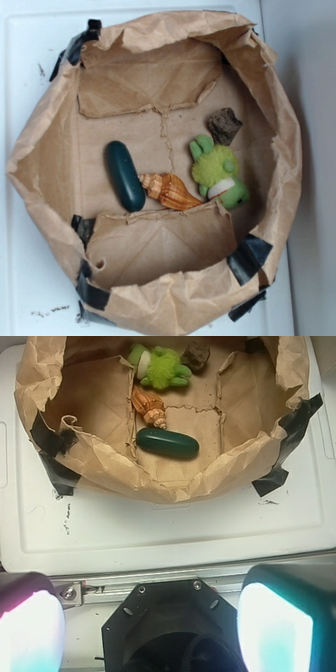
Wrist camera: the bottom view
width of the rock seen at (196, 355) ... 1 inch.
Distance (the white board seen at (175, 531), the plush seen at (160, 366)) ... 7 inches.
